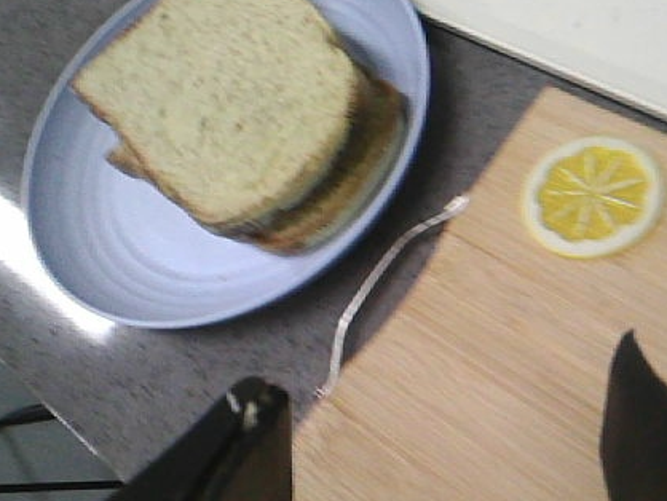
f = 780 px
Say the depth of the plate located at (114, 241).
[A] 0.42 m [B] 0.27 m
A
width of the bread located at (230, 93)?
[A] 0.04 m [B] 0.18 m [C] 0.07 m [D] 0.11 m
D
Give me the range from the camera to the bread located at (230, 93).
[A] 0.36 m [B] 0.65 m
A
